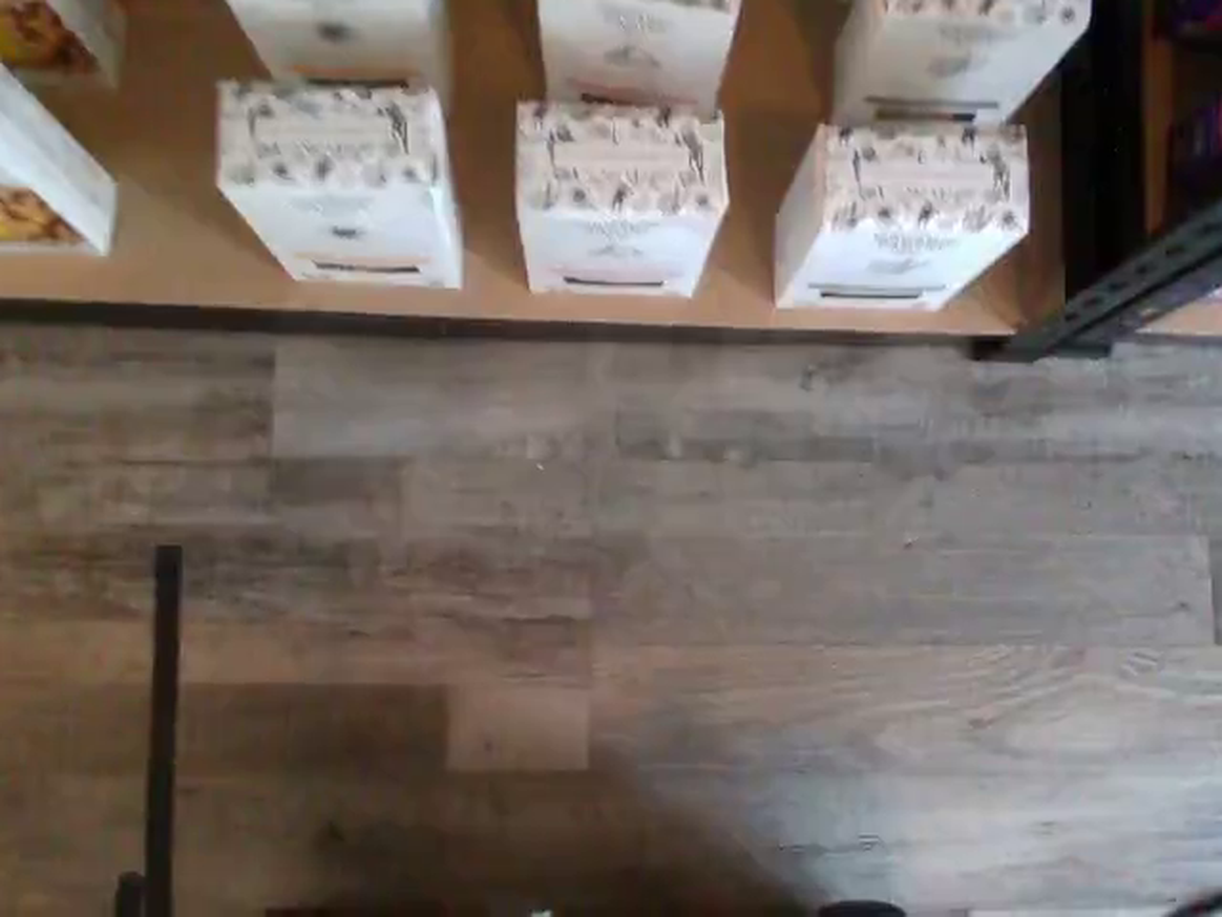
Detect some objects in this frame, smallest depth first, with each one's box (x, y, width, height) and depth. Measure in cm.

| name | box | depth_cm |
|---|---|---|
| white food box | [218, 82, 244, 206] | 65.4 |
| white food box | [517, 103, 212, 195] | 66.0 |
| white food box | [775, 124, 254, 187] | 66.2 |
| black metal shelf post | [976, 201, 246, 160] | 67.4 |
| white food box | [538, 0, 205, 115] | 73.5 |
| white food box | [832, 0, 258, 126] | 74.2 |
| white food box | [0, 67, 116, 187] | 76.6 |
| black metal shelf post | [976, 0, 173, 361] | 80.2 |
| black rod | [143, 546, 40, 371] | 87.0 |

